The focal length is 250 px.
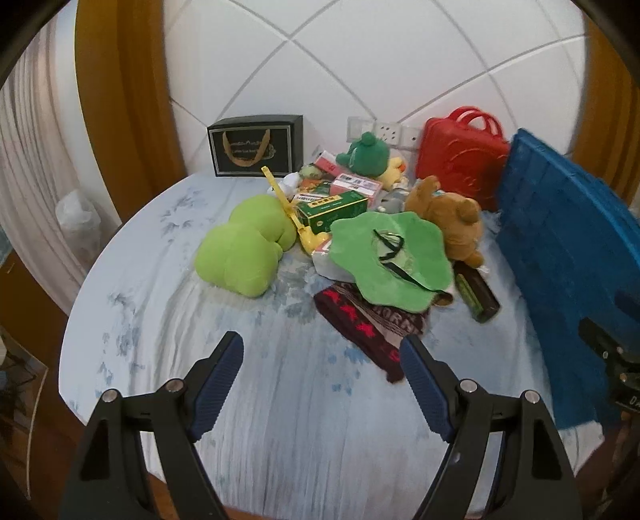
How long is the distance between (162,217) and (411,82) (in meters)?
0.792

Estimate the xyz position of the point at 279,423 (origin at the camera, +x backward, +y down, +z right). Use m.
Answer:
(-0.264, 0.192, -0.049)

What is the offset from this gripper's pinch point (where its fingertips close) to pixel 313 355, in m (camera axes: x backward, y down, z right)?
(-0.201, 0.085, -0.008)

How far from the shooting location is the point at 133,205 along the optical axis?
768 mm

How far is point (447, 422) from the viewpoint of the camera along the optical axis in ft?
0.201

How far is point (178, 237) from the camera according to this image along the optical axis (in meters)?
0.502

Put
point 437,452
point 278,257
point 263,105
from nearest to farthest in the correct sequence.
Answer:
point 437,452 < point 278,257 < point 263,105

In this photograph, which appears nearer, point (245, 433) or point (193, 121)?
point (245, 433)

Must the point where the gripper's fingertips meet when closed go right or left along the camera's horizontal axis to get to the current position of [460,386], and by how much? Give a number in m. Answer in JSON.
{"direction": "right", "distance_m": 0.051}

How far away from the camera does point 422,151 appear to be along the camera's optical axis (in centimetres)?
56.3

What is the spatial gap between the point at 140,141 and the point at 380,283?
0.871 metres

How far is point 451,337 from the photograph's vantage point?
345 mm

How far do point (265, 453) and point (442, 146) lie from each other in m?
0.696

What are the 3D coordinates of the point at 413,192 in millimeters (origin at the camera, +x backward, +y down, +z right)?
(-430, -148, 180)

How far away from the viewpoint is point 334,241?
0.378 metres

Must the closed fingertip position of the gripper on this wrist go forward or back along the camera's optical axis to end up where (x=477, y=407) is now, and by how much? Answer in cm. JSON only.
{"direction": "back", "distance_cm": 7.1}

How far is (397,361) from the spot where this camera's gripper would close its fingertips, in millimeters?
213

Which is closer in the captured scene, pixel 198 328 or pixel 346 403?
pixel 346 403

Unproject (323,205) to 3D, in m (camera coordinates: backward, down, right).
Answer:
(-0.495, -0.134, 0.009)

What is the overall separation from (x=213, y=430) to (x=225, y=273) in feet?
0.735

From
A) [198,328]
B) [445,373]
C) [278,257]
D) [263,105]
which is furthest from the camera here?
[263,105]

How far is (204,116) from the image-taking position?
652 millimetres

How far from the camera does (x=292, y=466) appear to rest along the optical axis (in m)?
0.225

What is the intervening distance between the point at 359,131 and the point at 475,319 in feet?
1.961

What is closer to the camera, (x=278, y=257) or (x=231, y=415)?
(x=231, y=415)

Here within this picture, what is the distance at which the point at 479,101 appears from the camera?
1.592ft

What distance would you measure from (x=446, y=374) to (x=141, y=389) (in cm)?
39.5
